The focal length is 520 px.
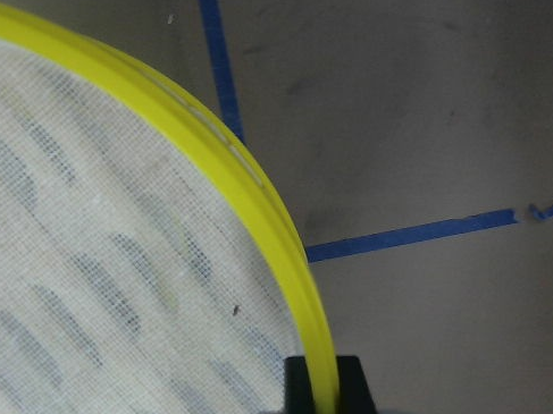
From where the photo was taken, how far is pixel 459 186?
12.06 inches

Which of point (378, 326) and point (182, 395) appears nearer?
point (182, 395)

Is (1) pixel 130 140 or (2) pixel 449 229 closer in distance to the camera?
(1) pixel 130 140

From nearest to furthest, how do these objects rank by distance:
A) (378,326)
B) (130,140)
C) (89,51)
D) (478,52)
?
(89,51) < (130,140) < (478,52) < (378,326)

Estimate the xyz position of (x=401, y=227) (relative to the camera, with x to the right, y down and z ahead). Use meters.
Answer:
(0.074, 0.012, 0.309)

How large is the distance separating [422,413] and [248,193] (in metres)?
0.268

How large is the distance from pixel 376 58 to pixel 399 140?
48 millimetres

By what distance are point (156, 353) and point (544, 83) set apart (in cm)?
26.1

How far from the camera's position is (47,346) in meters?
0.167

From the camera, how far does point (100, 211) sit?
0.157 m

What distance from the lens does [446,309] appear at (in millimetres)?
320

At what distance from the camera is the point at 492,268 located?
0.317 m

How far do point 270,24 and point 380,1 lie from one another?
0.203 ft

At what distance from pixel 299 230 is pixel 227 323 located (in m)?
0.146

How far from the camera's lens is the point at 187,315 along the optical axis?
6.46 inches

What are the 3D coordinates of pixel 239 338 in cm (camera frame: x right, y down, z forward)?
(-1.2, 4.1, 16.4)

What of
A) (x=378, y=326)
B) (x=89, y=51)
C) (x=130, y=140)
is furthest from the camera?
(x=378, y=326)

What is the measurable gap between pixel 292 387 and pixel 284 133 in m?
0.179

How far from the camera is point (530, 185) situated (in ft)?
1.013

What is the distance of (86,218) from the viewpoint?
0.517 ft

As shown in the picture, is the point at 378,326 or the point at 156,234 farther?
the point at 378,326

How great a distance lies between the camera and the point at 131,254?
16.0cm

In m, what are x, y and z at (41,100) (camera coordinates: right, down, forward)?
(-0.065, -0.030, 0.146)
